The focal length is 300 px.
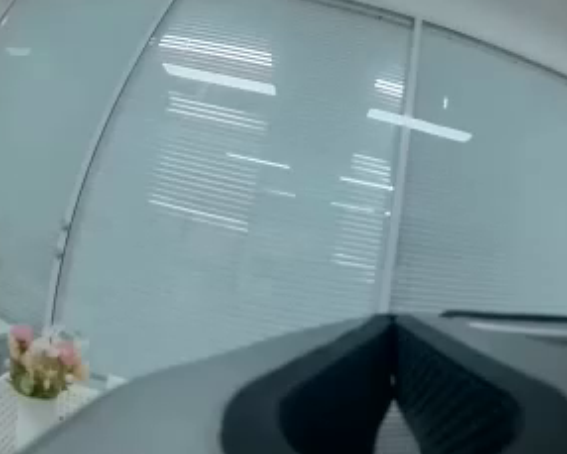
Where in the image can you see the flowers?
(44, 357)

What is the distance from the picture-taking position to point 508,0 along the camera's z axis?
103.0 centimetres

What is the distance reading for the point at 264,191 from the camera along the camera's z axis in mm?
1067

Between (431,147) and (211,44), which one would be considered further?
(211,44)

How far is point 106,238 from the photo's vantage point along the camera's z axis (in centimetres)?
109.5

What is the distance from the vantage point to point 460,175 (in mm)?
1000

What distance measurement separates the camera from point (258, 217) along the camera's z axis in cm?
106.0

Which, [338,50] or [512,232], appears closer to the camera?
[512,232]

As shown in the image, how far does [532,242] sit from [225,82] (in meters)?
1.42

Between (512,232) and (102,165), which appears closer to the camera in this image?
(512,232)

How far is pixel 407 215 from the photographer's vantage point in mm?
1010

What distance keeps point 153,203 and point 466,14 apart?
5.452 feet

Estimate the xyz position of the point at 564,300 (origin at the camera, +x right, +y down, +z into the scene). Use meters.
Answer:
(1.127, 0.372, 0.896)

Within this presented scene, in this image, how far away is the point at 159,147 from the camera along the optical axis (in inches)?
44.08

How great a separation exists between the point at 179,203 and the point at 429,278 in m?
0.93

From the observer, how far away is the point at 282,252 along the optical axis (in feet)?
3.41

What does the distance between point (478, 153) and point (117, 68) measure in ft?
5.18

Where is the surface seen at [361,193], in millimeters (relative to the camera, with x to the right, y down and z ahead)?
(275, -117, 1034)
